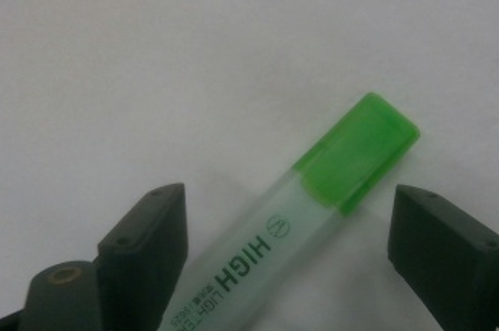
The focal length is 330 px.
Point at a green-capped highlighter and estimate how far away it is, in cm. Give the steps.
Position in the image: (228, 280)
Endpoints: (243, 219), (293, 266)
Size in pixels = √((293 − 243)² + (266 − 219)²) = 69 px
Real size ≈ 2.1 cm
Distance = focal length × real size ÷ size in pixels = 330 × 2.1 ÷ 69 = 10.0 cm
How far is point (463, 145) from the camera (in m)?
0.12
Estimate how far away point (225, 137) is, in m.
0.13
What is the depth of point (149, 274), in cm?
6.9
